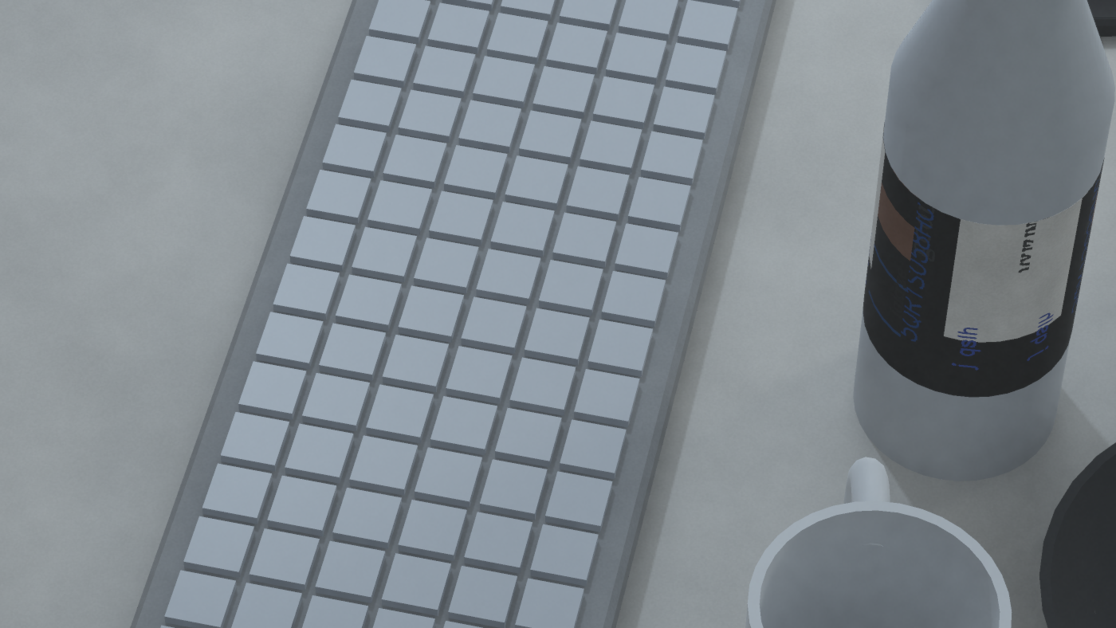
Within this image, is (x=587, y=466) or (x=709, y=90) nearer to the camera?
(x=587, y=466)

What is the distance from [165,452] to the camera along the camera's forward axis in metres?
1.096

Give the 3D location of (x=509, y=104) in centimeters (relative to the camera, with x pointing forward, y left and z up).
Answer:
(116.3, 1.5, 6.5)

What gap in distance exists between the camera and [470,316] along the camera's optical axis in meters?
1.107

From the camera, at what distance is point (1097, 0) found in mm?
1202

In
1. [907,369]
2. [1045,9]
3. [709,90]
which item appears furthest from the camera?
[709,90]

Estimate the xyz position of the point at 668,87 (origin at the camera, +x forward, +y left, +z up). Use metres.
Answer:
(1.165, -0.034, 0.070)

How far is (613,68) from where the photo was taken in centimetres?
117.0

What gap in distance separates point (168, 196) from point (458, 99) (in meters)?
0.094

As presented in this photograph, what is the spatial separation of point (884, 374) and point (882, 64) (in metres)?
0.156

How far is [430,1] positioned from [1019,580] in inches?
10.74

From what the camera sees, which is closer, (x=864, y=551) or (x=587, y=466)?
(x=864, y=551)

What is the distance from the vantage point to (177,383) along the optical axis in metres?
1.112

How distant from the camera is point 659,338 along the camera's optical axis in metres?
1.107

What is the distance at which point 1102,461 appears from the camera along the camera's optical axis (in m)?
1.059

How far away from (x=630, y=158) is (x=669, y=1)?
6.7cm

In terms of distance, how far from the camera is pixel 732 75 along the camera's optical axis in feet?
3.847

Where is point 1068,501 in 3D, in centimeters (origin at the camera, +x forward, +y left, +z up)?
(105.0, -14.3, -5.2)

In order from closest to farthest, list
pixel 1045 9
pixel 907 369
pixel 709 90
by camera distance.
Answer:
pixel 1045 9, pixel 907 369, pixel 709 90

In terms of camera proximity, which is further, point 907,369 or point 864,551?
point 907,369

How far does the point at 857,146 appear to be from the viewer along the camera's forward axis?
46.19 inches

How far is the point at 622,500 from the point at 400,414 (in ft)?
0.228

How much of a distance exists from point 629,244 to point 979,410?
0.124 meters
